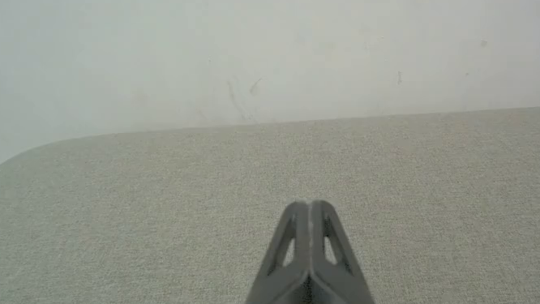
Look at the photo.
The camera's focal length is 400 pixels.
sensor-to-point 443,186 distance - 12.8 inches
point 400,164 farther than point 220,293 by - 3.5 inches
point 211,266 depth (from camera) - 11.6 inches
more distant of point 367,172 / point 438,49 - Point 438,49
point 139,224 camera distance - 13.8 inches
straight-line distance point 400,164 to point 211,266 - 7.5 inches
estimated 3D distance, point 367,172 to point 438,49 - 12.7 inches
